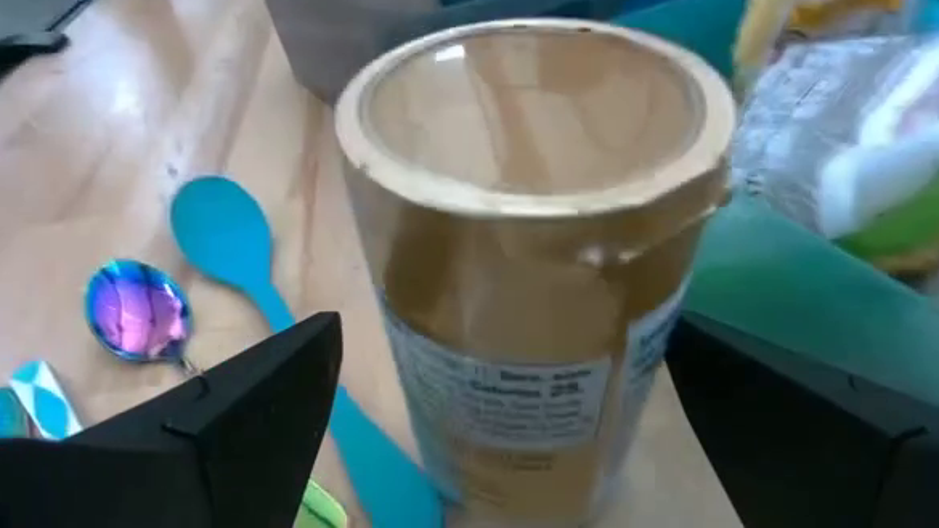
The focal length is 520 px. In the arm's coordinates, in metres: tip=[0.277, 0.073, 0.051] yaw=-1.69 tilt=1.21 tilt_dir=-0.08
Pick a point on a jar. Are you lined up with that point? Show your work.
Jar: at (533, 255)
Where the gripper would land, going straight down: (509, 459)
Gap right in the picture ~ 0.004 m
Gap up in the picture ~ -0.025 m, ignoring height (the point only appears above the landing spot because of the viewpoint)
Picture right, in the arm's axes = (cos(yaw), sin(yaw)) = (cos(-1.69), sin(-1.69)) = (-0.119, -0.993)
Picture up, in the arm's axes = (-sin(yaw), cos(yaw)) = (0.993, -0.119)
Move = gap right * picture right + gap up * picture up = 0.004 * (-0.119, -0.993) + (-0.025) * (0.993, -0.119) = (-0.025, -0.001) m
New position = tip + move = (0.277, 0.073) + (-0.025, -0.001) = (0.252, 0.072) m
Length of the move = sqrt((-0.025)**2 + (-0.001)**2) = 0.025 m
Lined up (within 0.02 m)? 0.025 >= 0.02, so no
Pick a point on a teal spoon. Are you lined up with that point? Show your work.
Teal spoon: at (259, 278)
Where the gripper would land, going straight down: (509, 459)
Gap right in the picture ~ -0.090 m
Gap up in the picture ~ 0.069 m
Picture right, in the arm's axes = (cos(yaw), sin(yaw)) = (cos(-1.69), sin(-1.69)) = (-0.119, -0.993)
Picture up, in the arm's axes = (-sin(yaw), cos(yaw)) = (0.993, -0.119)
Move = gap right * picture right + gap up * picture up = -0.090 * (-0.119, -0.993) + 0.069 * (0.993, -0.119) = (0.079, 0.081) m
New position = tip + move = (0.277, 0.073) + (0.079, 0.081) = (0.356, 0.154) m
Length of the move = sqrt(0.079**2 + 0.081**2) = 0.113 m
Lined up (within 0.02 m)? 0.113 >= 0.02, so no
